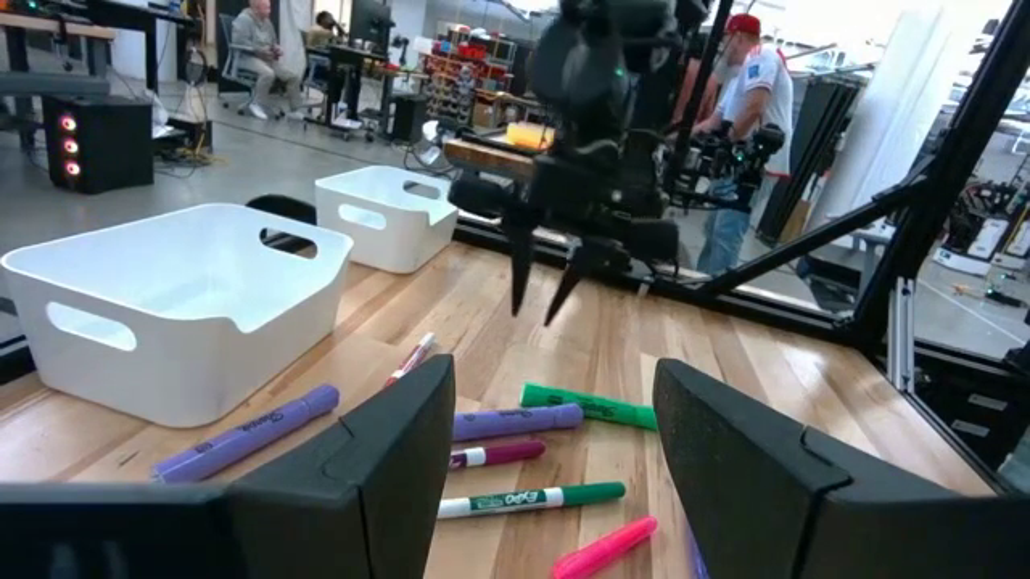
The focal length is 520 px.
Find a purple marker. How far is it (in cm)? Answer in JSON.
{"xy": [219, 451], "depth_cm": 28.9}
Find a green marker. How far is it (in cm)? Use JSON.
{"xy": [602, 409], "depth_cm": 42.3}
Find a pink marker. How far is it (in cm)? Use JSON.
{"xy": [596, 552], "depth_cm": 29.1}
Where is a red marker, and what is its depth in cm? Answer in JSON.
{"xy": [506, 452], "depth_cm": 35.2}
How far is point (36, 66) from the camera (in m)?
3.729
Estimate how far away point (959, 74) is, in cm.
319.6
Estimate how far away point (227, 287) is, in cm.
46.8
